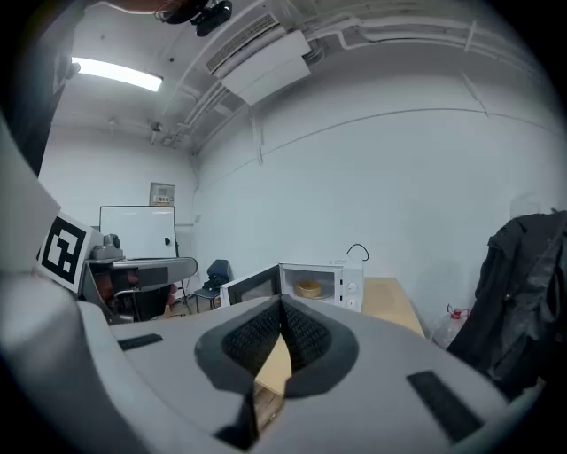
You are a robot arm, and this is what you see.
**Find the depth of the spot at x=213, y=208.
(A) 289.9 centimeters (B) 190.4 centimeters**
B

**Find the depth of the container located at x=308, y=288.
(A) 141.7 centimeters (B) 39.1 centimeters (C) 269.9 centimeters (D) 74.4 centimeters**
D

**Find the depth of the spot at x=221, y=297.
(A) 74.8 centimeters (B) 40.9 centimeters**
B

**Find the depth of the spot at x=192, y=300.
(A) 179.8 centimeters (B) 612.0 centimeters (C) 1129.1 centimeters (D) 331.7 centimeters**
A

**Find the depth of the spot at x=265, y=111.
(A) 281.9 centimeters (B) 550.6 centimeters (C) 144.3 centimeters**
C

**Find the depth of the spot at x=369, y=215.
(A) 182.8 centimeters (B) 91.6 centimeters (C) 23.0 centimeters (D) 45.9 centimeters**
B

